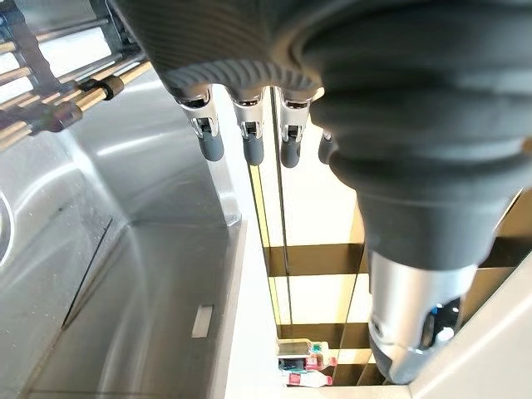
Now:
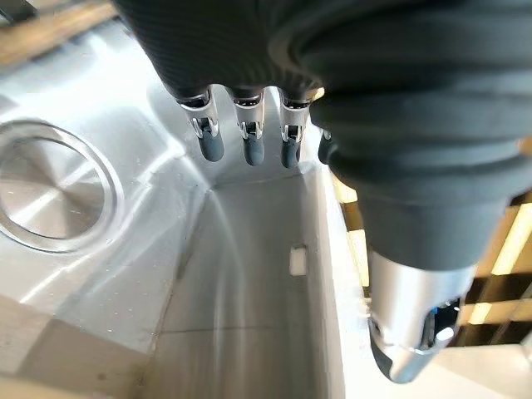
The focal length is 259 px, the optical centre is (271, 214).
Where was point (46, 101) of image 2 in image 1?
out of view
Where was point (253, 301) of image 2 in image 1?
[147, 363]
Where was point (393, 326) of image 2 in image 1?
on the gripper
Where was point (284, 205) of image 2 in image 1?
[202, 256]
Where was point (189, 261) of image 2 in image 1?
[84, 307]
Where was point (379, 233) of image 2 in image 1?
on the gripper
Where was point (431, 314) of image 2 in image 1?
on the gripper
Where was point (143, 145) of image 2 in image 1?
[54, 175]
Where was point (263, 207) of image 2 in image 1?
[181, 254]
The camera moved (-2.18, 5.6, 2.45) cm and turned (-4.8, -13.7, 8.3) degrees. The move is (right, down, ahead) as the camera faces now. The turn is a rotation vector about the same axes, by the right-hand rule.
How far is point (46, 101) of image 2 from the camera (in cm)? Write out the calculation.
Same point in image 1: out of view, so can't triangulate
Depth ≈ 28.7 cm
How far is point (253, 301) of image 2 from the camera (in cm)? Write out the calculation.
Same point in image 1: (147, 363)
Lens distortion: small
With the camera's turn undone = (147, 363) rotated by (4.8, 13.7, -8.3) degrees = (238, 337)
Shift in y = 337 − 301 = 36 px
Pixels from centre = 337 − 214 = 123 px
Depth = (focal length × move down − pixels from centre × move ahead) / shift = (259 × 5.6 − 123 × 2.45) / 36 = (1450.4 − 301.35) / 36 = 1149.05 / 36 = 31.9 cm
